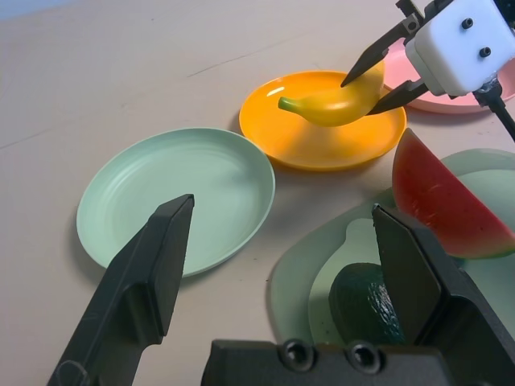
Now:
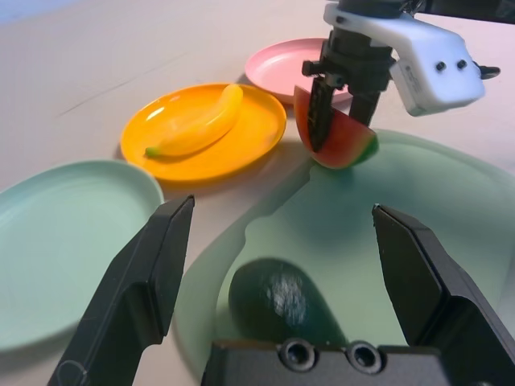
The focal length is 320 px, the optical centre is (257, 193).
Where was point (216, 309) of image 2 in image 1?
[308, 298]
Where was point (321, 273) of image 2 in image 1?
hidden
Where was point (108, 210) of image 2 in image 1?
[220, 178]
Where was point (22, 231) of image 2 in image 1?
[148, 181]
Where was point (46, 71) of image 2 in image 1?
[178, 34]
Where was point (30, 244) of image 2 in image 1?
[153, 194]
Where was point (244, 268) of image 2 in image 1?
[355, 271]
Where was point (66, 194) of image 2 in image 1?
[186, 155]
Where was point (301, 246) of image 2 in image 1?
hidden
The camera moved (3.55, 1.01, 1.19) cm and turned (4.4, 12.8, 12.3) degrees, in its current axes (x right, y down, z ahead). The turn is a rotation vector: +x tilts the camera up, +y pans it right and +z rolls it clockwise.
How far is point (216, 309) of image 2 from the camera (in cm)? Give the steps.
Same point in image 1: (308, 298)
Lens distortion: small
Corrected for the turn = (308, 298) rotated by (-4.4, -12.8, -12.3) degrees = (261, 318)
Disparity in x = 261 − 216 = 45 px
Pixels from centre = 261 − 257 = 4 px
Depth = (focal length × move right − pixels from centre × move ahead) ÷ disparity = (320 × 3.55 − 4 × 1.19) ÷ 45 = (1136 − 4.76) ÷ 45 = 1131.24 ÷ 45 = 25.1 cm
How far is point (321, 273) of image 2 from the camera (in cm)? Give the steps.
Same point in image 1: hidden, so can't triangulate
Estimated depth ≈ 26.0 cm
